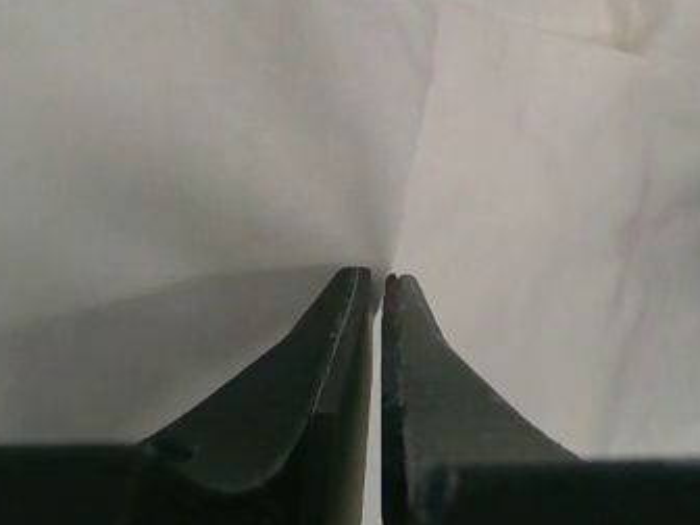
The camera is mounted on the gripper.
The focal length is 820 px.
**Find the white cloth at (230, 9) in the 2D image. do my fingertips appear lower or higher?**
Lower.

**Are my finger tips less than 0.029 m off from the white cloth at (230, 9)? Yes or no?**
No.

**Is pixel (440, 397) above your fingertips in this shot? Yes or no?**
No.

